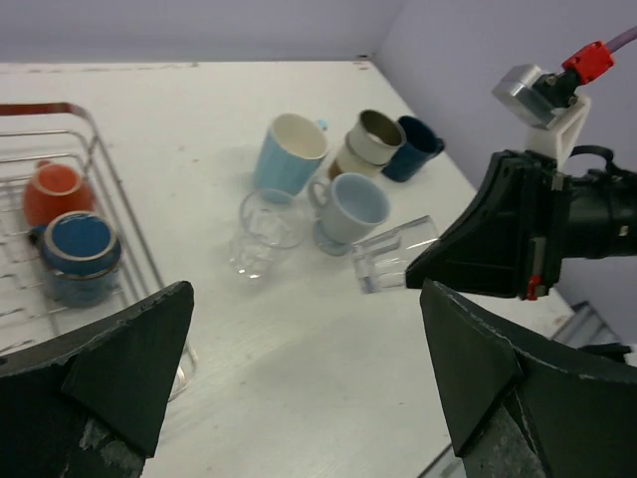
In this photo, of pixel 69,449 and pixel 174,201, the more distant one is pixel 174,201.
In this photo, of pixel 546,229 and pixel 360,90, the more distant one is pixel 360,90.
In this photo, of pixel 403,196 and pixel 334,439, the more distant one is pixel 403,196.
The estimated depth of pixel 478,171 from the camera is 863 mm.
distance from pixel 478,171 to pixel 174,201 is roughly 656 mm
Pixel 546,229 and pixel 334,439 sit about 310 mm from each other.
